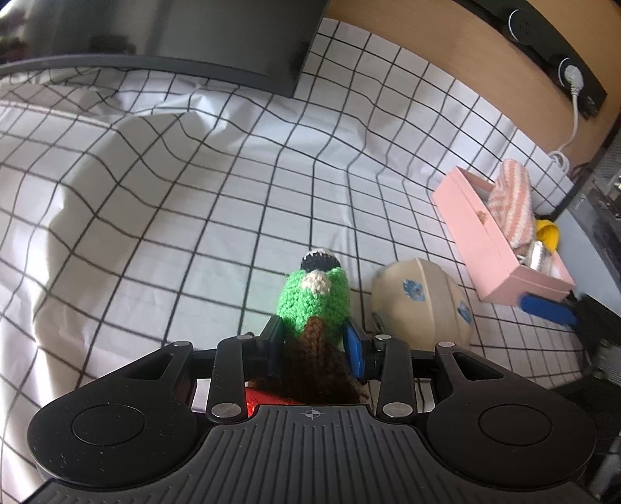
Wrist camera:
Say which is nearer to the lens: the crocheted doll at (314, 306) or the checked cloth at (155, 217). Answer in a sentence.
Measured from the camera, the closer of the crocheted doll at (314, 306) and the checked cloth at (155, 217) is the crocheted doll.
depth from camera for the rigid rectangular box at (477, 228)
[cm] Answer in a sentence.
The rigid rectangular box at (477, 228) sits 32.4 centimetres from the camera.
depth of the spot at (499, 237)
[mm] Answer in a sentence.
Relative to the camera, the spot at (499, 237) sits at a depth of 289 millimetres.
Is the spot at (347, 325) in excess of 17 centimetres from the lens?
Nope
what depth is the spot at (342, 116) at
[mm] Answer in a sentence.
The camera is separated from the spot at (342, 116) by 353 millimetres.
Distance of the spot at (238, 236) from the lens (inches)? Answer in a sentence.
Relative to the camera, the spot at (238, 236) sits at a depth of 9.5 inches.
